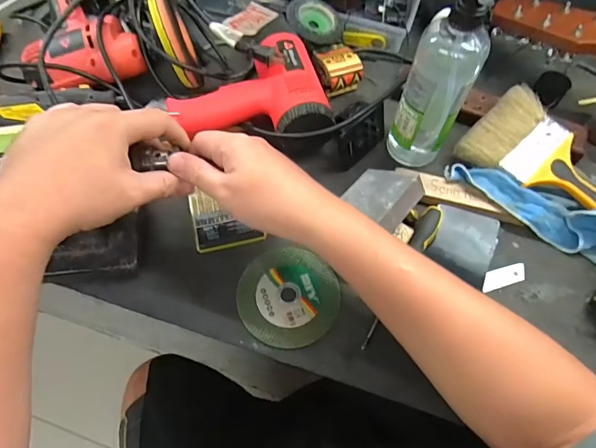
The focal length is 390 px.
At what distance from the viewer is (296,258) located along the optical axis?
1.388 feet

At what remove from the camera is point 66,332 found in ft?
3.563

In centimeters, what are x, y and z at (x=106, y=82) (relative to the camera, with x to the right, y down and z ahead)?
(-24.4, -18.0, 50.1)

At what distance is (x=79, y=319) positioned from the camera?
3.607 ft

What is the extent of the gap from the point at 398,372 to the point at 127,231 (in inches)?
11.94

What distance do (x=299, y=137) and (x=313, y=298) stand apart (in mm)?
185

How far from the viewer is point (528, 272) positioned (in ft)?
1.401

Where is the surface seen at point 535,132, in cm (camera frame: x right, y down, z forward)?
(29.1, -11.2, 48.2)

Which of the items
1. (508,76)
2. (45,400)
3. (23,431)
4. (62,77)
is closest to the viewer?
(23,431)

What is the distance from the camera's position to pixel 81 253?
1.303 feet

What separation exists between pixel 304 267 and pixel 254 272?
0.054 m

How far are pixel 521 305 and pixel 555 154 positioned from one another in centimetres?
18.6

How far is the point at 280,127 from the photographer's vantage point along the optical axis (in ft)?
1.468

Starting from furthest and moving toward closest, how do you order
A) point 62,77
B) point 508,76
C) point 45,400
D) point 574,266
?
point 45,400
point 508,76
point 62,77
point 574,266

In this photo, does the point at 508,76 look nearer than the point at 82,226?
No

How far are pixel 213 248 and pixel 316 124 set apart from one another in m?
0.180

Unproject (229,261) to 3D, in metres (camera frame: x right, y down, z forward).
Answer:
(-0.073, 0.040, 0.416)

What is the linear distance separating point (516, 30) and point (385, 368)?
0.475 metres

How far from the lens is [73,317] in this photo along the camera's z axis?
109.7 cm

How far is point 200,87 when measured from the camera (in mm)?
540

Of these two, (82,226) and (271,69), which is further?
(271,69)

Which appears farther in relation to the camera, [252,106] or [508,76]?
[508,76]

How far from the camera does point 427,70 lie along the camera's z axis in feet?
1.270
